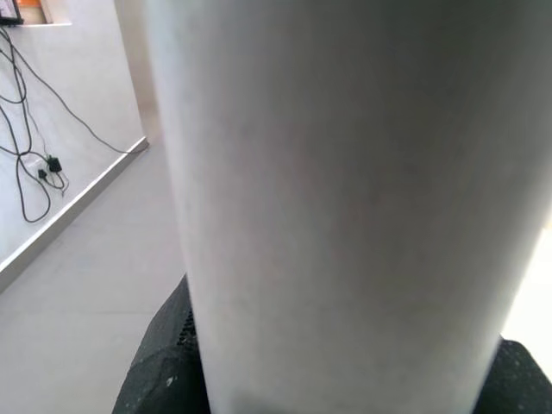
Operator: Can you see whether point (405, 103) or point (528, 377) is farther from the camera?
Robot: point (528, 377)
Operator: Estimate how far from the lens point (199, 376) is. No need to be exact.
Robot: 7 centimeters
Operator: Work out how far point (297, 163) is from the camera's viewpoint. No need to be exact.
Robot: 4 centimeters
